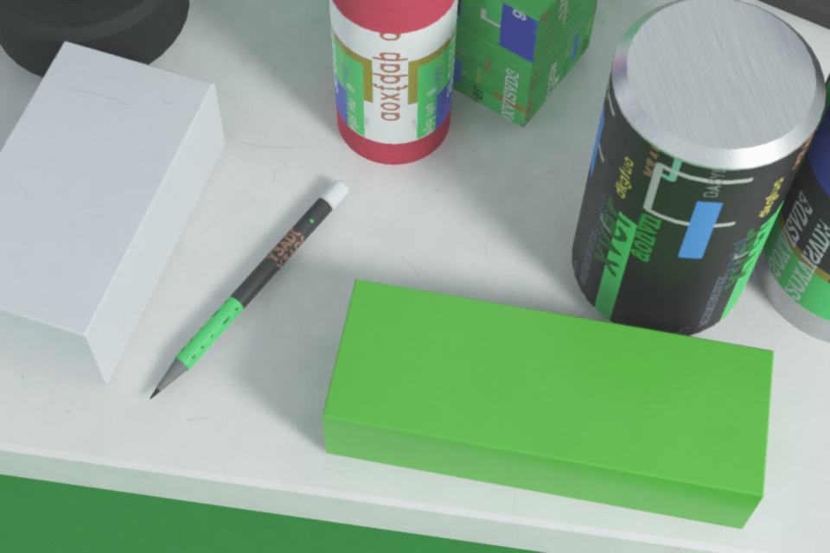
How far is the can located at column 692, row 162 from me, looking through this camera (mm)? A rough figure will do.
420
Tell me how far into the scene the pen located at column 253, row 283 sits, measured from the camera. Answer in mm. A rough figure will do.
525
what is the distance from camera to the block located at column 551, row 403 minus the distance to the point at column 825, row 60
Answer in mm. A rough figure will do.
-115
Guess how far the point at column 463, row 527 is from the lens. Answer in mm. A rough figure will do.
502
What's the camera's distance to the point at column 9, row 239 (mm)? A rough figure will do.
494
